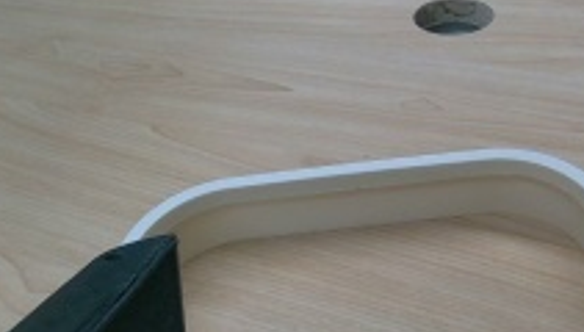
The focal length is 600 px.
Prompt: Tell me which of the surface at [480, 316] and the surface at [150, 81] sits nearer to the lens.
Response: The surface at [480, 316].

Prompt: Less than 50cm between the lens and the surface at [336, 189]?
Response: Yes.

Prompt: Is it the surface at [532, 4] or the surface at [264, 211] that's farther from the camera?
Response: The surface at [532, 4].

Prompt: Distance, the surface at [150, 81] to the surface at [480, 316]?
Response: About 24.5cm.

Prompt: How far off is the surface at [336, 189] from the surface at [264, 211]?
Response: About 3.0cm.

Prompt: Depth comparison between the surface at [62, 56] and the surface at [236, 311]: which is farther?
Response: The surface at [62, 56].

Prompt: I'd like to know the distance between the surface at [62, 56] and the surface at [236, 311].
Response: About 25.8cm.

